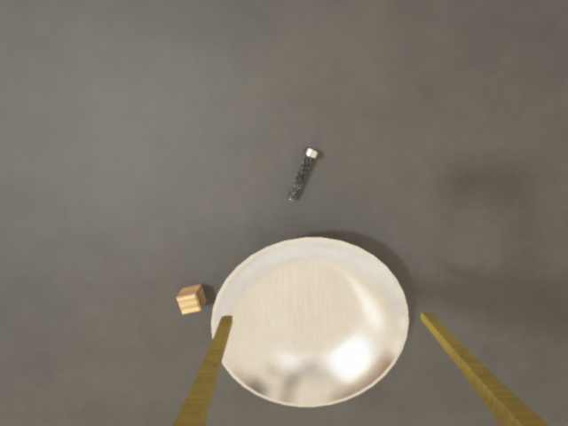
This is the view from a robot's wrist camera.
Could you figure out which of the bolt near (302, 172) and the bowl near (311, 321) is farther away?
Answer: The bowl.
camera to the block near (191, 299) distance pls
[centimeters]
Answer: About 23.8 cm.
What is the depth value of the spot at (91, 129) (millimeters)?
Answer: About 218 mm.
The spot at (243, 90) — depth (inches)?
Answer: About 8.3 in.
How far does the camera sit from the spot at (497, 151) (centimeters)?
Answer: About 22.5 cm.
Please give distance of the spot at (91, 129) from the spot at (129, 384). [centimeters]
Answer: About 27.2 cm.
